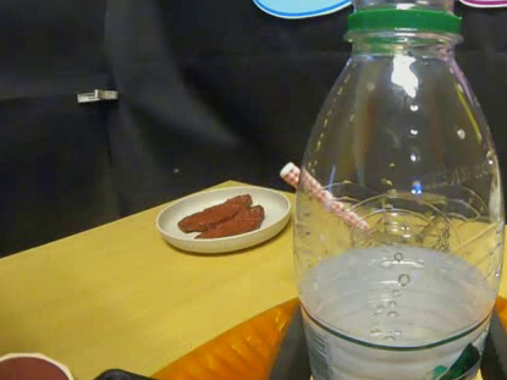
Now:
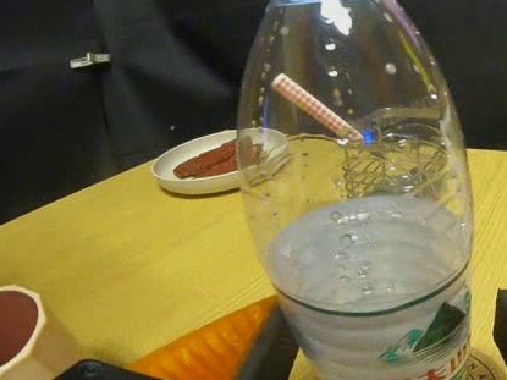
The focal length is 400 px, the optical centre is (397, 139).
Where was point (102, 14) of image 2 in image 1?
[111, 49]
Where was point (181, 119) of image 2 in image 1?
[185, 165]
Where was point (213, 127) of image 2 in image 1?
[214, 179]
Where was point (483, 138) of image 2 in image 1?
hidden
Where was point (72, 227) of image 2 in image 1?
[76, 271]
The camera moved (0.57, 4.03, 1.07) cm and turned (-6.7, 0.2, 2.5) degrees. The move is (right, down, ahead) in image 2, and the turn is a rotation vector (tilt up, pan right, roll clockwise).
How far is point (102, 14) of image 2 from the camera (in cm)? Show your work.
In image 1: (111, 49)
Lens distortion: too large to triangulate
Depth ≈ 77.9 cm
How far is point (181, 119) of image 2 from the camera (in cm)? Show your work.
In image 1: (185, 165)
Lens distortion: too large to triangulate
Depth ≈ 84.9 cm
